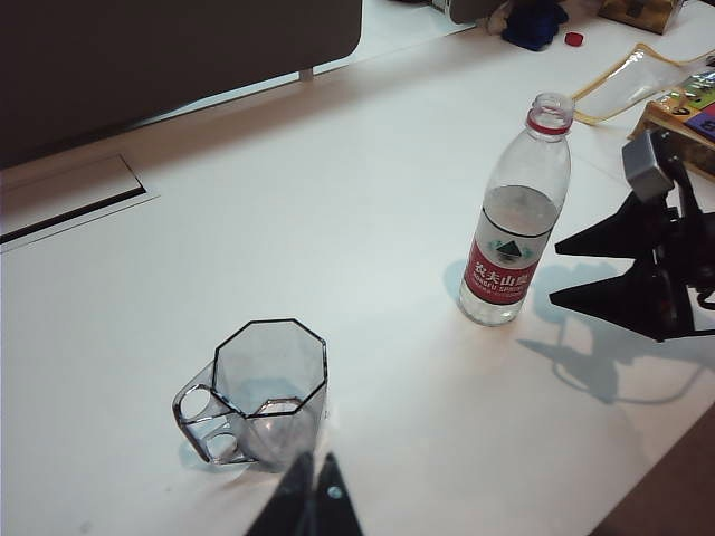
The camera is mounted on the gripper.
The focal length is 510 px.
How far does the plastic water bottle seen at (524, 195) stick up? about 225 mm
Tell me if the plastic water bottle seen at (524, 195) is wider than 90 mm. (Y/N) N
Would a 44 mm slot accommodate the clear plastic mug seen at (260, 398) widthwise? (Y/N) N
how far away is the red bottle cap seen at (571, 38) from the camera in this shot about 973 mm
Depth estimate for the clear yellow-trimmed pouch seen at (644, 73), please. about 903 mm
